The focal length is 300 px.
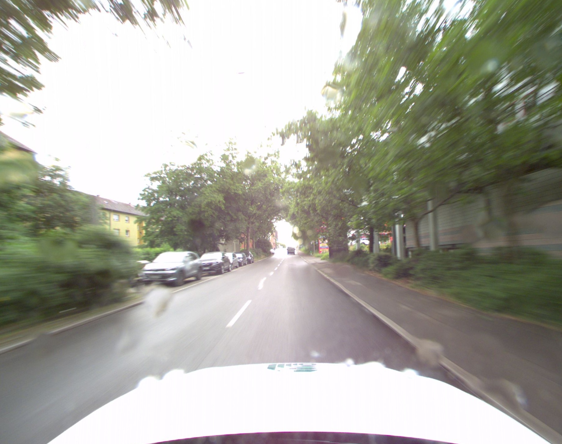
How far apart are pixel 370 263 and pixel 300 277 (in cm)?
393

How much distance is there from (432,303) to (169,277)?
11.2 metres

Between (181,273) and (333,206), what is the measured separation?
11.3 m

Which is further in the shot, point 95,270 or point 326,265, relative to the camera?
point 326,265

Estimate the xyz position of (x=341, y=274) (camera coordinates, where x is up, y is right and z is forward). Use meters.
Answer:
(-2.99, 3.50, 17.05)

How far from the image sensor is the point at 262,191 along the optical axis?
132 ft

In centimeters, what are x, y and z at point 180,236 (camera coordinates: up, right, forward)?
(-180, -1201, 3626)

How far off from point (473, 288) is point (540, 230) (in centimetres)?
833

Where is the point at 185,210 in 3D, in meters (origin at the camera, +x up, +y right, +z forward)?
(1.26, -11.64, 37.16)

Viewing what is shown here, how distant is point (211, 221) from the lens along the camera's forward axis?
37.6 m

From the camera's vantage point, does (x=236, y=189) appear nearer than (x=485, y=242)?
No

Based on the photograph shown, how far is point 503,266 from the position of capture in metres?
7.48

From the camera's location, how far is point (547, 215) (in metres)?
11.8

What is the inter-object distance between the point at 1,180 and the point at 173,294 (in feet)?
20.9

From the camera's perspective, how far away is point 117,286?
949 centimetres

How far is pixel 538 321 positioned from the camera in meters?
4.86

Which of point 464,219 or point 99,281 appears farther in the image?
point 464,219

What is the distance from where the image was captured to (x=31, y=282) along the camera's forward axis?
6123mm

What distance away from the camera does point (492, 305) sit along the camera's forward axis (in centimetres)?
598

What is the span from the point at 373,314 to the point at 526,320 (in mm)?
2768

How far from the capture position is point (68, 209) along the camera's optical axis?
88.0 feet

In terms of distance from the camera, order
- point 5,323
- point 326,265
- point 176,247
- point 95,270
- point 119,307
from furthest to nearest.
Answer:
point 176,247, point 326,265, point 119,307, point 95,270, point 5,323

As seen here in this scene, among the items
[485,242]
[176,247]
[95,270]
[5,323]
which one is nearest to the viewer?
[5,323]
